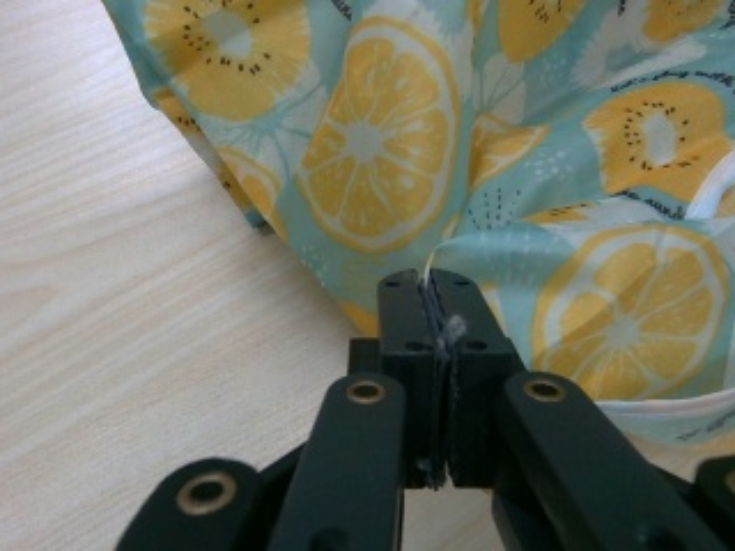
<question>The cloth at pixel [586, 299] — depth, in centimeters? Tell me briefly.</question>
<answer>The depth of the cloth at pixel [586, 299] is 12.1 cm.</answer>
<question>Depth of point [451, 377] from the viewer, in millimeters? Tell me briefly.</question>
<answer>The distance from the camera to point [451, 377] is 78 mm.</answer>
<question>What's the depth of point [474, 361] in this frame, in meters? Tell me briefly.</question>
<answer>The z-distance from the camera to point [474, 361] is 0.074 m.</answer>
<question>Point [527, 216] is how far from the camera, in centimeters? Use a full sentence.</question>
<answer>Seen from the camera, point [527, 216] lies at a depth of 14.8 cm.</answer>
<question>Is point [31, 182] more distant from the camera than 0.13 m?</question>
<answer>Yes.</answer>
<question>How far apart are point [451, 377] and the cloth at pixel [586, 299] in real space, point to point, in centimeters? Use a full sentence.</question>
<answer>In the real scene, point [451, 377] and the cloth at pixel [586, 299] are separated by 6.0 cm, point to point.</answer>
